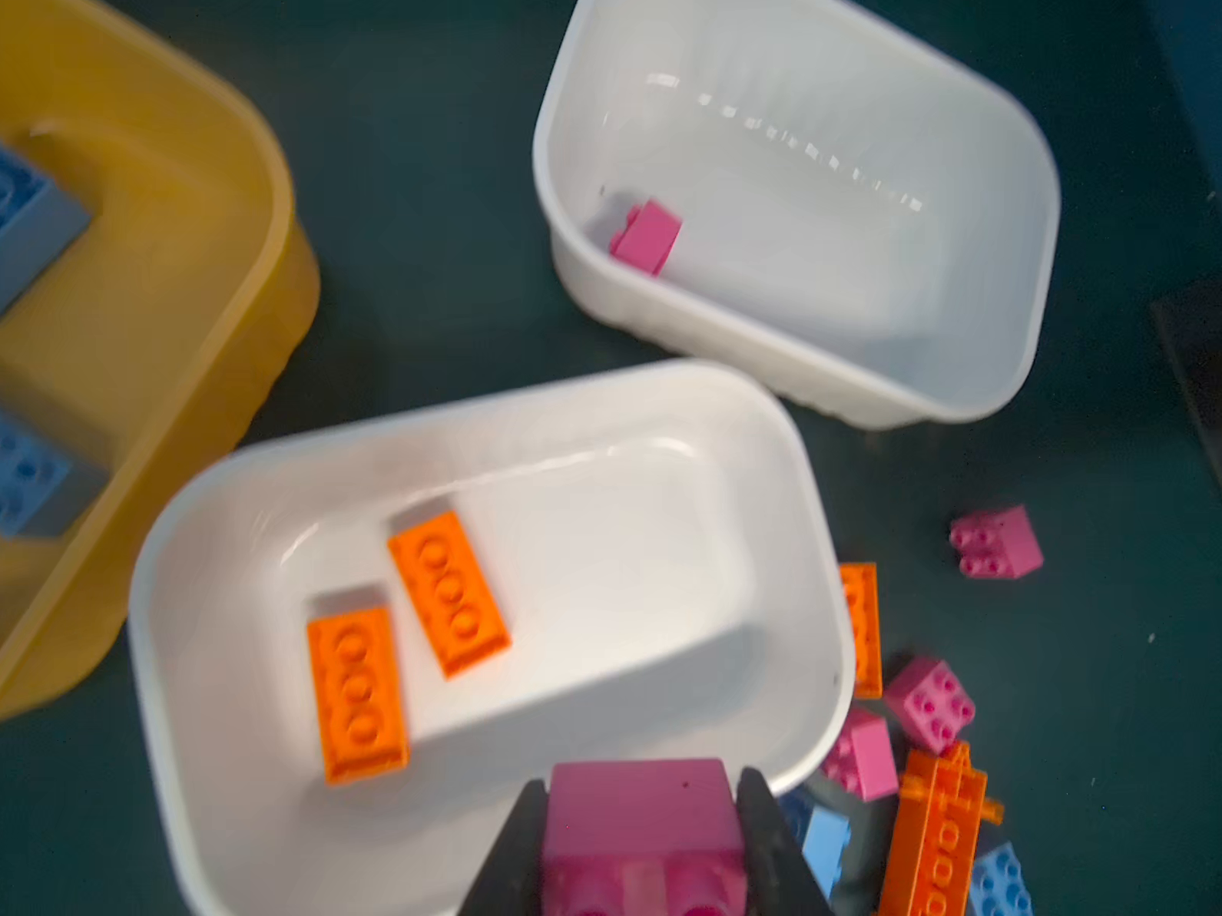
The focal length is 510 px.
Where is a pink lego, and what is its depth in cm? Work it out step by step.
Position in the image: (640, 847)
Opposite edges: (544, 837), (742, 837)
Span in pixels = 742 - 544 = 198 px
Physical span ≈ 2.9 cm
Depth = focal length · physical span / span in pixels = 510 · 2.9 / 198 = 7.5 cm
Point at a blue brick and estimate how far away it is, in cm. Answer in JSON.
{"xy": [41, 476], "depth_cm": 19.6}
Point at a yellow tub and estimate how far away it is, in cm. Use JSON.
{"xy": [139, 351], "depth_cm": 22.3}
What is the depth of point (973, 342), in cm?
26.3
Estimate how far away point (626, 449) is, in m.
0.253
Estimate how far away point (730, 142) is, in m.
0.288
